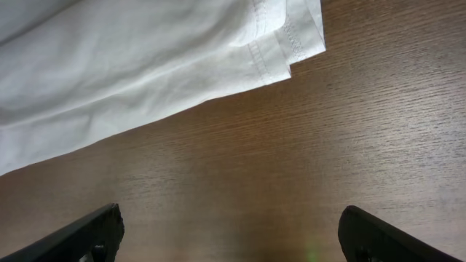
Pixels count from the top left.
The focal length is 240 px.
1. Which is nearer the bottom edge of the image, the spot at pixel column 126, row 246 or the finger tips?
the spot at pixel column 126, row 246
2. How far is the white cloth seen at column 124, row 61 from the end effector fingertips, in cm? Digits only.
16.7
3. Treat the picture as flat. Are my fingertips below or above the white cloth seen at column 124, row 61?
below
